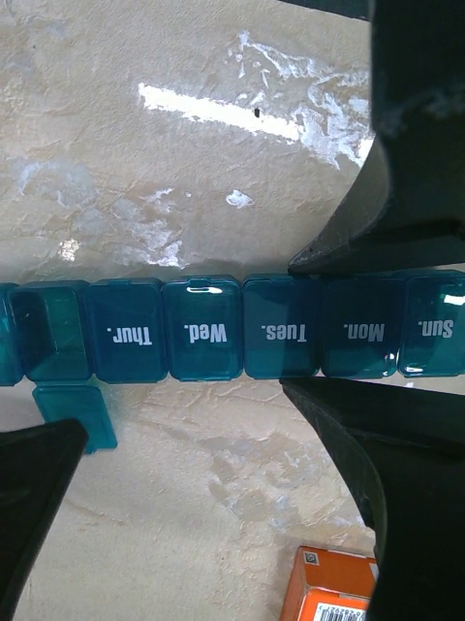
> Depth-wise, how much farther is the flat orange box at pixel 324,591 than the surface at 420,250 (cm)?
7.6 cm
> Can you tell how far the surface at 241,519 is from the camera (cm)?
18.4 cm
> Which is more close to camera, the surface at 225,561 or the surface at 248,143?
the surface at 248,143
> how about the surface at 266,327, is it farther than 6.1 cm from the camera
yes
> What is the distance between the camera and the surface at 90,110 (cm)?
14.5 cm
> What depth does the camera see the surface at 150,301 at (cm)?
13.5 cm
